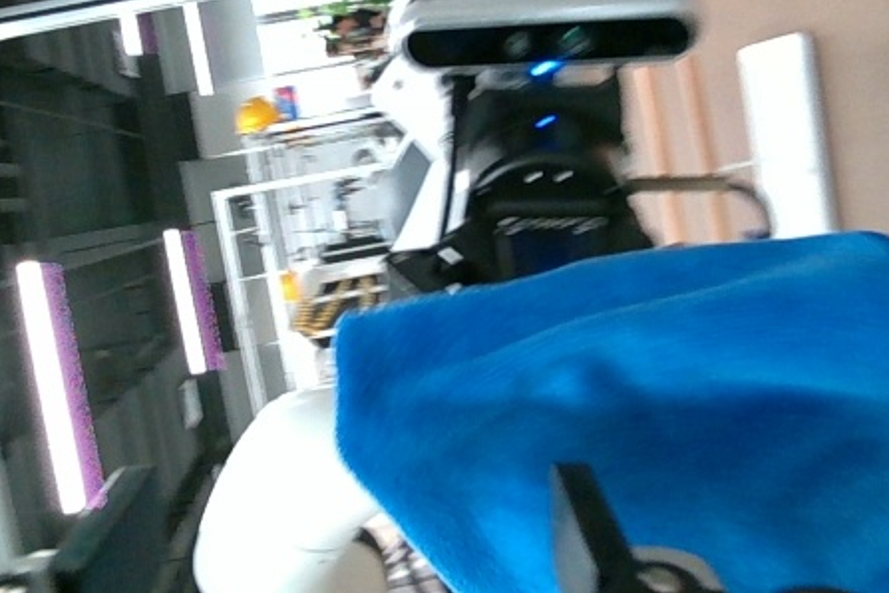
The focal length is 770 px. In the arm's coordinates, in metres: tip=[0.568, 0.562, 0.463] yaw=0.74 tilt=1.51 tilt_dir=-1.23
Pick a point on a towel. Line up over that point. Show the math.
Towel: at (742, 387)
Going straight down, the gripper lands at: (732, 416)
Offset right in the image ≈ -0.006 m
Offset up in the image ≈ -0.001 m
Image right, in the arm's axes = (cos(yaw), sin(yaw)) = (cos(0.74), sin(0.74)) = (0.738, 0.674)
Image up, in the arm's axes = (-sin(yaw), cos(yaw)) = (-0.674, 0.738)
Move = offset right × image right + offset up × image up = -0.006 × (0.738, 0.674) + (-0.001) × (-0.674, 0.738) = (-0.004, -0.005) m
New position = tip + move = (0.568, 0.562) + (-0.004, -0.005) = (0.564, 0.557) m
Distance to move = √((-0.004)² + (-0.005)²) = 0.006 m
Lined up before moving (within 0.02 m)? 0.006 < 0.02, so yes
